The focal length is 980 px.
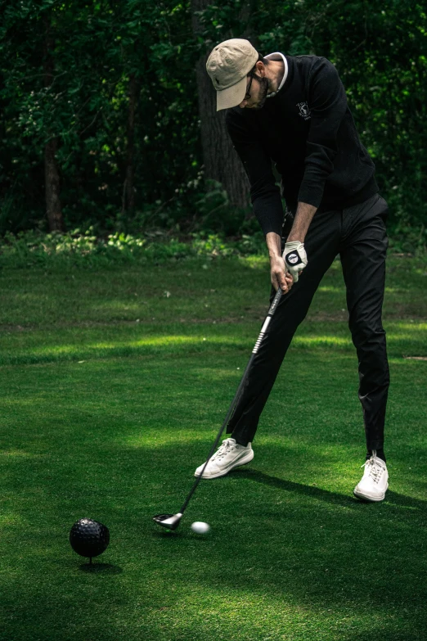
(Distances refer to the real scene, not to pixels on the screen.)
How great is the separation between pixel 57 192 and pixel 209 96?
289 cm

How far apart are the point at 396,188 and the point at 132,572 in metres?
13.1

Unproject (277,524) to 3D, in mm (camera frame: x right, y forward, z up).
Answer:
(248, 3801, -788)

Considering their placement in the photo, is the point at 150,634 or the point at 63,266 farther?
the point at 63,266

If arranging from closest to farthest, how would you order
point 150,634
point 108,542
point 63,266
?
point 150,634 → point 108,542 → point 63,266

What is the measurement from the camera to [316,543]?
359cm

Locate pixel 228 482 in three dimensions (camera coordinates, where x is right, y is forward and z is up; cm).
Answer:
(7, 439, -72)

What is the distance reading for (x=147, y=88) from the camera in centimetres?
1692

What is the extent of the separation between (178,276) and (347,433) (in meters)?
7.07

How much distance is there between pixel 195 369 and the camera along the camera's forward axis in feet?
23.1

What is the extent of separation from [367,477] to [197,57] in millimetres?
9945

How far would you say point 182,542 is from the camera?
3.58 m

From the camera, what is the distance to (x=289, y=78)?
4215mm

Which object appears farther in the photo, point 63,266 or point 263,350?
point 63,266

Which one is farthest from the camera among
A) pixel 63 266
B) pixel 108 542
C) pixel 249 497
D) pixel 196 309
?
pixel 63 266

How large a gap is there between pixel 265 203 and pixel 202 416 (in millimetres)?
1468

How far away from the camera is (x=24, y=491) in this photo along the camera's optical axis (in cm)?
413

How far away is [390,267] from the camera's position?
42.1 feet

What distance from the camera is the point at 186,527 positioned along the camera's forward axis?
372 centimetres

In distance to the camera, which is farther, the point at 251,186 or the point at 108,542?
the point at 251,186

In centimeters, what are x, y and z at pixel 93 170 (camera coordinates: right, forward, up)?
(-206, 1686, 257)

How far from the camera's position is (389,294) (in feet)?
36.5

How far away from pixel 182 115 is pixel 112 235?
315 centimetres
